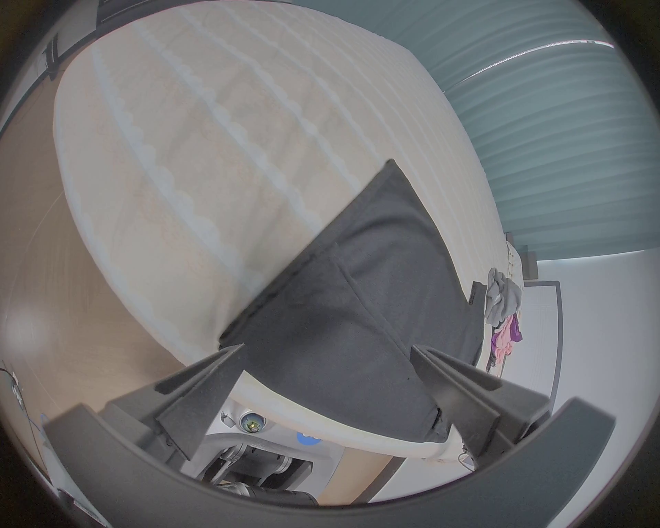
Input: Let me know the depth of pixel x=381, y=228. Answer in a sentence.
Output: The distance between the lens and pixel x=381, y=228 is 8.3 inches.
Input: In terms of depth, which comes first from the camera: pixel x=305, y=208 or pixel x=398, y=296? Answer in a sentence.
Output: Between pixel x=305, y=208 and pixel x=398, y=296, the lens is nearest to pixel x=305, y=208.
Input: How far does pixel x=403, y=236 lie from the point of view of this shot? Answer in a sentence.
Output: The range from the camera to pixel x=403, y=236 is 9.1 inches.
Input: Which one's nearer, pixel x=350, y=424 or pixel x=298, y=358? Answer in a sentence.
Output: Comparing pixel x=350, y=424 with pixel x=298, y=358, the nearer to the camera is pixel x=298, y=358.
Input: Looking at this photo, what's the depth of pixel x=333, y=318? Answer in a sentence.
Output: Pixel x=333, y=318 sits 6.6 inches from the camera.
Input: Please give distance of pixel x=403, y=236 from pixel x=333, y=318. Answer in a sentence.
Output: The distance of pixel x=403, y=236 from pixel x=333, y=318 is about 5.8 inches.
